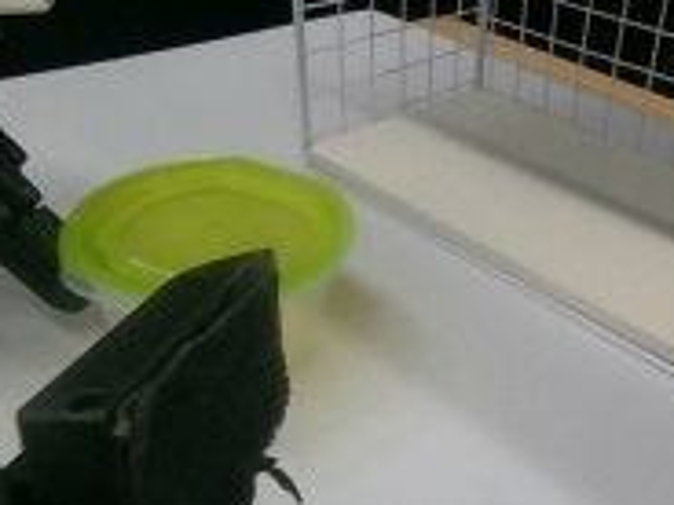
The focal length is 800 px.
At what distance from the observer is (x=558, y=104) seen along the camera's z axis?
0.571 meters

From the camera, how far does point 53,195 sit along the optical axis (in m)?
0.475

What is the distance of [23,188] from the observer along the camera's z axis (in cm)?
35.2

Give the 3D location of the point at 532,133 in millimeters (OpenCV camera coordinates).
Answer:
(127, -77, 504)

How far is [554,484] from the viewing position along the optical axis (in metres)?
0.283

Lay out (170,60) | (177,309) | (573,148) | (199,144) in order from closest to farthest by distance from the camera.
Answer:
1. (177,309)
2. (573,148)
3. (199,144)
4. (170,60)

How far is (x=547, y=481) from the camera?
0.285 meters

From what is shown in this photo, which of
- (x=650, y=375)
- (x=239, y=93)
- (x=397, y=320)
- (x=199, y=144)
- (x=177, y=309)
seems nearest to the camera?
(x=177, y=309)

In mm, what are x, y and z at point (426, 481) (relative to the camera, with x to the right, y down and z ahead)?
(33, 84, 289)

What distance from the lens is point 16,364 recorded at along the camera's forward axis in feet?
1.169

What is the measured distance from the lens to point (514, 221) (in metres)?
0.414

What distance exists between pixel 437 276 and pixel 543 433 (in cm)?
11.5

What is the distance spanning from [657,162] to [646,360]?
17.8 centimetres

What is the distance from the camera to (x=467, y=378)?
0.334m

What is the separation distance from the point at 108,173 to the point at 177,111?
0.092 m

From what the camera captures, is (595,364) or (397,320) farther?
(397,320)

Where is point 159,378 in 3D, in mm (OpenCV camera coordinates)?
(-15, 11, 73)

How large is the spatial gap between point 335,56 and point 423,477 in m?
0.442

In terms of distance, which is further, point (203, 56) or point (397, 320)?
point (203, 56)

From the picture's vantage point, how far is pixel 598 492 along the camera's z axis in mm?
278

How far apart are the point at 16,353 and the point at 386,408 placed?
0.156 m

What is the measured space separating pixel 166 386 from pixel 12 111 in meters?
0.540

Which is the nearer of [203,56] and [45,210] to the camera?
[45,210]
